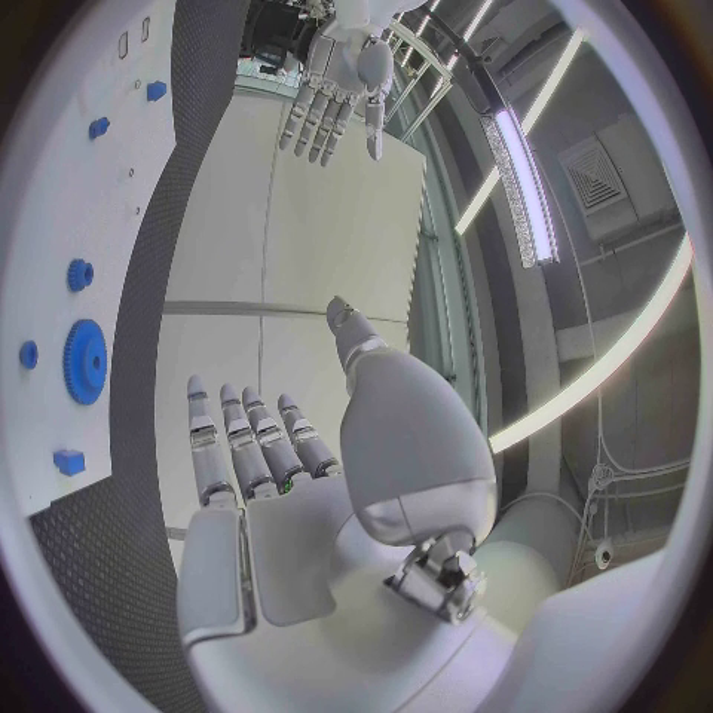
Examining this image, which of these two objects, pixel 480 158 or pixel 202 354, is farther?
pixel 480 158

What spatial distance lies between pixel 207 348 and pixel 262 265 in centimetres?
36.2

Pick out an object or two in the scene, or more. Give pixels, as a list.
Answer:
- gear (83, 361)
- board (46, 195)

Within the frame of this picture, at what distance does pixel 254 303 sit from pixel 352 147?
0.906 metres

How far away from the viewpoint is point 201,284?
26.20 inches

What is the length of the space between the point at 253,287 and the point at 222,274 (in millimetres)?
143

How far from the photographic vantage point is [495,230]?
1782 mm

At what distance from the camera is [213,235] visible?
27.22 inches

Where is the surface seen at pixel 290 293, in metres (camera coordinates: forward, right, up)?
(0.839, -0.255, 0.218)

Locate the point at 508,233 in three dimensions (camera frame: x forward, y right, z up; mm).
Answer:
(1643, 1756, 1076)

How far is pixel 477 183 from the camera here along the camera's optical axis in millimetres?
1734

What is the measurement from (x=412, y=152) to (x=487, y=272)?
147.9cm

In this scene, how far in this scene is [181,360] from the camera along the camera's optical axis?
0.637 meters

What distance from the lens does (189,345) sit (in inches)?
25.65

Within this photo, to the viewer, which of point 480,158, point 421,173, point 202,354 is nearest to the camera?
point 202,354

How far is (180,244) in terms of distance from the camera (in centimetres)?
61.8

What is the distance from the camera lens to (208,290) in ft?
2.236

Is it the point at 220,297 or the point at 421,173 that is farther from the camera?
the point at 421,173
